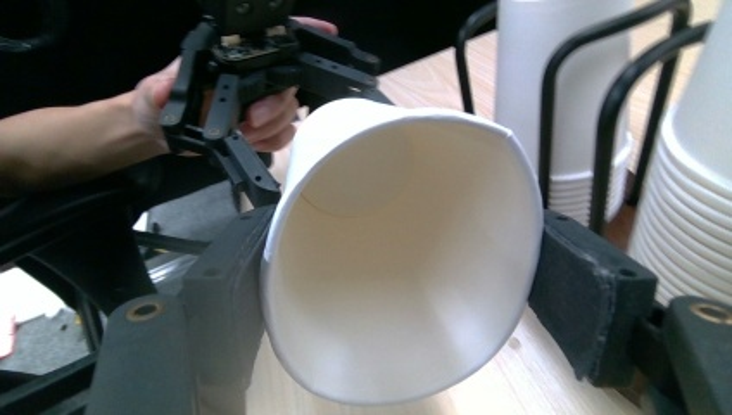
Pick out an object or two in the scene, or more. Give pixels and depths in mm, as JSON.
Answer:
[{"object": "white paper cup", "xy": [401, 260], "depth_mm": 148}]

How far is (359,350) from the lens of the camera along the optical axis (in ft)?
0.327

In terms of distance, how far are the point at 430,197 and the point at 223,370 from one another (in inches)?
3.99

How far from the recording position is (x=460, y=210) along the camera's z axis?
123 mm

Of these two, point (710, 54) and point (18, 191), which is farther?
point (18, 191)

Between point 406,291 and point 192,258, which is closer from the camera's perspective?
point 406,291

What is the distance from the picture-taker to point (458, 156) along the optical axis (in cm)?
10.7

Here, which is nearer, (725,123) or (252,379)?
(725,123)

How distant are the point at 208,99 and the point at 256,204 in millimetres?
83

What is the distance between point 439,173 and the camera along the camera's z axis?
134mm

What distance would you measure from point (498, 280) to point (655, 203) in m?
0.076

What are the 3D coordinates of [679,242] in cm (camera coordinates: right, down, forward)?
(10.4, 1.2, 12.3)

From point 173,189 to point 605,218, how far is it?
1528mm

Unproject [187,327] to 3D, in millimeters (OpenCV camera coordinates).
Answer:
(-29, 19, 60)

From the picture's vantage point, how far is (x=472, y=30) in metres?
0.207

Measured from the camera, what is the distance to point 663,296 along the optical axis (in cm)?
14.0

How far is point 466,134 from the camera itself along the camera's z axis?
8.8 centimetres

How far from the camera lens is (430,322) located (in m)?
0.115
